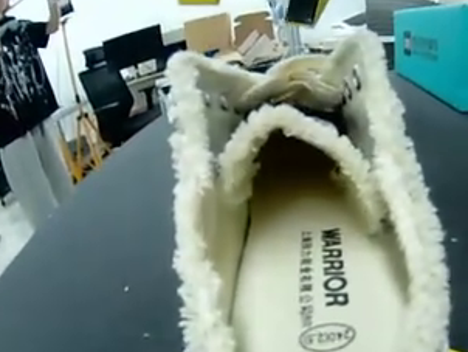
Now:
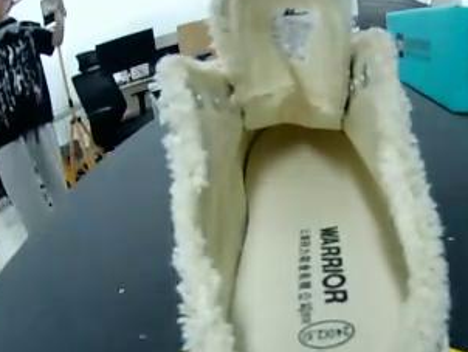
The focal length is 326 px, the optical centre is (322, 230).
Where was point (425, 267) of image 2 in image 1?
[426, 273]
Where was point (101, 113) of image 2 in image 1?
[108, 109]
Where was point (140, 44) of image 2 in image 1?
[147, 40]
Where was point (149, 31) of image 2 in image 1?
[156, 27]
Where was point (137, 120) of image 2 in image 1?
[144, 116]
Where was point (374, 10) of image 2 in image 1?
[382, 7]
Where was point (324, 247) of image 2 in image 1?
[326, 249]
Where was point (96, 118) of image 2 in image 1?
[103, 114]
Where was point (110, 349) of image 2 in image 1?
[113, 348]
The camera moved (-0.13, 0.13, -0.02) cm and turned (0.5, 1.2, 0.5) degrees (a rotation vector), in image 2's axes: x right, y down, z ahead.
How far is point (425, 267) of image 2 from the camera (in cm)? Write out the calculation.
Match in image 1: (426, 273)
Lens distortion: small
Corrected for the turn = (426, 273) rotated by (-0.5, -1.2, -0.5) degrees = (419, 275)
Shift in y = 275 - 267 = 8 px, too small to triangulate
Estimated depth ~ 7.7 cm
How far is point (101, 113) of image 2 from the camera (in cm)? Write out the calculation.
Match in image 1: (108, 109)
Lens distortion: too large to triangulate
Estimated depth ~ 187.6 cm
